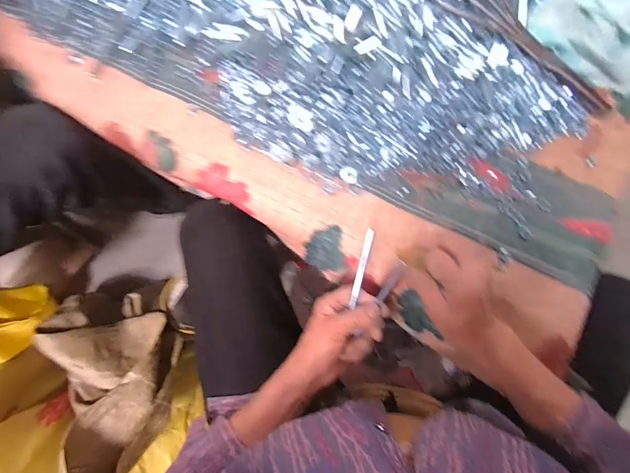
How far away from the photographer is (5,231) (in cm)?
46.9

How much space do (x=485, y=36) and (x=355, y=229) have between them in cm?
31.7

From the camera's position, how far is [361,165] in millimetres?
429

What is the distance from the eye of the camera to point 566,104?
1.500 ft

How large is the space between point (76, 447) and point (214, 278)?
1.333 feet

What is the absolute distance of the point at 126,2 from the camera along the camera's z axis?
444mm

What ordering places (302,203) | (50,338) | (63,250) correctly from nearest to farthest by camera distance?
(302,203)
(50,338)
(63,250)

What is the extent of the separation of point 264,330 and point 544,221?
1.293ft

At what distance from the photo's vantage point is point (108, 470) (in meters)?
0.570

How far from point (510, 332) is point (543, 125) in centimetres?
29.3

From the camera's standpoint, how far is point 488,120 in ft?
1.445

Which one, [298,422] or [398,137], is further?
[398,137]

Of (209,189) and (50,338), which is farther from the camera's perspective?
(50,338)

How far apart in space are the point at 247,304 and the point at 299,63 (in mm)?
323

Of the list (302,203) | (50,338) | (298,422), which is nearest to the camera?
(298,422)

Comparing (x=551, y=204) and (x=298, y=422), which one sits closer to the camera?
(x=298, y=422)

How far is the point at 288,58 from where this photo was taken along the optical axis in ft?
1.450

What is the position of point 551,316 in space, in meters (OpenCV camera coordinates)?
(0.297, 0.100, 0.424)

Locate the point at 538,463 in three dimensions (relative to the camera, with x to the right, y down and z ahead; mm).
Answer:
(196, 200, 297)

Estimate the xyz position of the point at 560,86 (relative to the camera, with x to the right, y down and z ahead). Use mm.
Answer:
(332, -203, 457)

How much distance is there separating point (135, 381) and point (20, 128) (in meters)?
0.453

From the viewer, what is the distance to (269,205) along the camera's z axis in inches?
16.41

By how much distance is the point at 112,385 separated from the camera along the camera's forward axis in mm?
625
